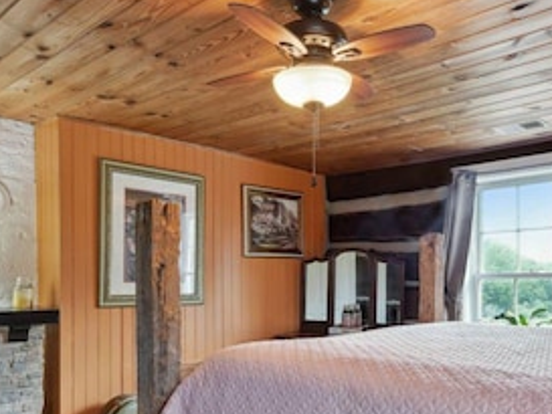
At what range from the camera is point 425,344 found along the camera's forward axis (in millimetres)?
1683

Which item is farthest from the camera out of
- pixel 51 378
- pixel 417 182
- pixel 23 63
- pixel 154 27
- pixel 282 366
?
pixel 417 182

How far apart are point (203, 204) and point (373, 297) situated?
1585 millimetres

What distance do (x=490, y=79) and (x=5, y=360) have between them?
3.23 m

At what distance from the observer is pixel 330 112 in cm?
342

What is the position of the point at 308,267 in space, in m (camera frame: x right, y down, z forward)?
(0.32, 0.58, 4.98)

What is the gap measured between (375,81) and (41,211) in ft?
7.89

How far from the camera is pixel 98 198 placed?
12.7 ft

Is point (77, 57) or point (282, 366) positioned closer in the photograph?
point (282, 366)

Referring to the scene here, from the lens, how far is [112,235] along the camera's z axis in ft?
12.8

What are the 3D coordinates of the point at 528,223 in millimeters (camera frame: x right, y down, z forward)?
(1937, 127, 3935)

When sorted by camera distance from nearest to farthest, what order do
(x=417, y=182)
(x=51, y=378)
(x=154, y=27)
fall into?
(x=154, y=27)
(x=51, y=378)
(x=417, y=182)

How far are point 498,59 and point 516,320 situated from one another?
78.4 inches

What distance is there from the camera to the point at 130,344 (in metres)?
3.88

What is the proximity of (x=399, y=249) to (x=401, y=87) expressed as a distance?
76.7 inches

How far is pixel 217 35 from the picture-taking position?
246 centimetres

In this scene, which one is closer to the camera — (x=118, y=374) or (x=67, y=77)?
(x=67, y=77)

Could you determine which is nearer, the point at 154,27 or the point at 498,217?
the point at 154,27

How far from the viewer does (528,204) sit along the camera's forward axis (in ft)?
13.0

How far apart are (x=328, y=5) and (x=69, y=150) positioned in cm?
233

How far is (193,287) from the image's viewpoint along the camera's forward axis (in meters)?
4.27

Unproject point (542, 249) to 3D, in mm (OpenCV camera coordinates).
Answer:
(2001, 317, 3811)

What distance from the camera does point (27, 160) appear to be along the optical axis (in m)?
3.97
